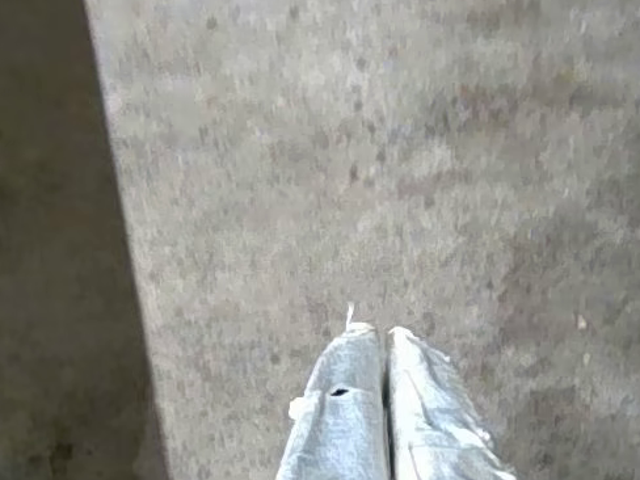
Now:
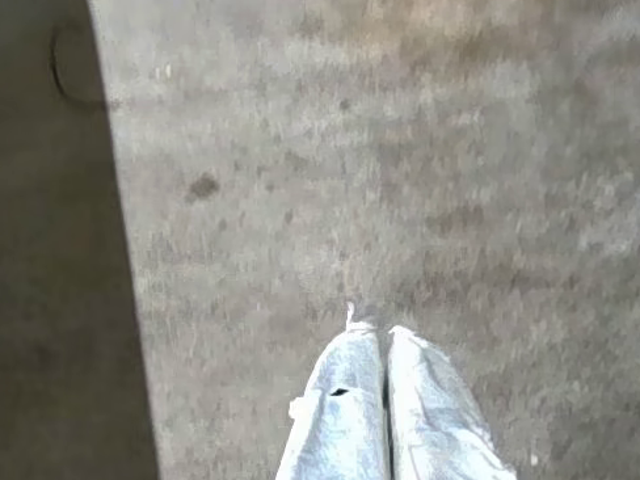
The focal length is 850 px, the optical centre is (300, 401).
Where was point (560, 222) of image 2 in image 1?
[638, 18]
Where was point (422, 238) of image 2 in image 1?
[462, 40]
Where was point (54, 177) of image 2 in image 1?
out of view
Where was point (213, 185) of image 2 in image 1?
out of view
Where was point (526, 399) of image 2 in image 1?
[578, 249]
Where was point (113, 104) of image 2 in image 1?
out of view
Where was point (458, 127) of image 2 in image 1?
out of view
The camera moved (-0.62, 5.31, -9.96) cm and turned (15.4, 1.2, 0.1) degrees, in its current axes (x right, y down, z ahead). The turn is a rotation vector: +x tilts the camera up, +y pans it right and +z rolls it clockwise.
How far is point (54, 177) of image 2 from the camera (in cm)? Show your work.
Same point in image 1: out of view, so can't triangulate
Estimated depth ~ 71.3 cm
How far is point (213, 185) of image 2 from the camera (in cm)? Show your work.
Same point in image 1: out of view, so can't triangulate
Estimated depth ~ 70.9 cm
